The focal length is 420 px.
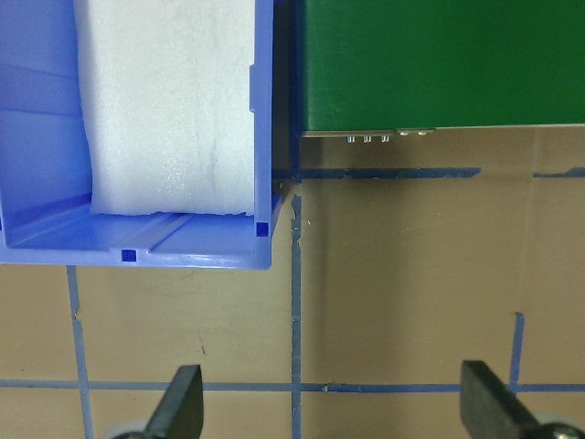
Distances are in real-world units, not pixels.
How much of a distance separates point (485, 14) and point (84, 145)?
360 mm

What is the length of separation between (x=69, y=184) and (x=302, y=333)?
272mm

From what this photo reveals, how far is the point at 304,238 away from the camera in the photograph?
1.442ft

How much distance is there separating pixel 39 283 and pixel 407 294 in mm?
394

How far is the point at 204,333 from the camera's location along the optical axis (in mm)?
464

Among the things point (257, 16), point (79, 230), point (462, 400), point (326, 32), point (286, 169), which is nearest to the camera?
point (462, 400)

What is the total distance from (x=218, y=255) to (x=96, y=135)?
0.611 feet

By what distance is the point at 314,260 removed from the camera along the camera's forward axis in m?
0.44

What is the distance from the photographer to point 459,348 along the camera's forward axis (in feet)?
1.51

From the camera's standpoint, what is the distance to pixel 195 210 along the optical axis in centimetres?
40.0

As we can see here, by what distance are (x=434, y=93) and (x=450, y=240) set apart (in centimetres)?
16.5

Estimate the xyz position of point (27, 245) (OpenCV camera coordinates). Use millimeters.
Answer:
(-198, 18, 314)

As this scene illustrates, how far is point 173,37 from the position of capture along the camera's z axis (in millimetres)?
371

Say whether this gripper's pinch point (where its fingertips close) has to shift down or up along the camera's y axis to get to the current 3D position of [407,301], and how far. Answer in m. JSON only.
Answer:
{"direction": "down", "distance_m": 0.028}

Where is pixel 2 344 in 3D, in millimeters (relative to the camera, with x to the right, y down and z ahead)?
(-327, 138, 471)

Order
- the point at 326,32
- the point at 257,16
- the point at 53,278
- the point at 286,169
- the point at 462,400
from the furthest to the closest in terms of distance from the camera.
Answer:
the point at 53,278, the point at 286,169, the point at 326,32, the point at 257,16, the point at 462,400

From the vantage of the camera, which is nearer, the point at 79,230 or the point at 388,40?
the point at 388,40

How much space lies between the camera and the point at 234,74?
0.38 m

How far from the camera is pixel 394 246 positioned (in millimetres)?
439

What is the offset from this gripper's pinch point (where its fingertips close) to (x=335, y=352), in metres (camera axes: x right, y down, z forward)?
(0.031, 0.087, 0.305)

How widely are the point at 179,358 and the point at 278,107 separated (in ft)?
0.96

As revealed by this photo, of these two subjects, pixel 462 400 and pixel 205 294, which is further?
pixel 205 294

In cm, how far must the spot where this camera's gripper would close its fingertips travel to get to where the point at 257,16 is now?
21.7

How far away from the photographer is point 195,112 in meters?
0.38

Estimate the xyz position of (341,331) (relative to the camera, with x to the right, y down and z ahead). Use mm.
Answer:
(50, 120, 460)

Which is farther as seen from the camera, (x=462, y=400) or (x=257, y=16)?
(x=257, y=16)

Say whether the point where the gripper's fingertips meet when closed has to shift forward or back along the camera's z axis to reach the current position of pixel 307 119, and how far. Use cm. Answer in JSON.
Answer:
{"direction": "forward", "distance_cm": 18.3}
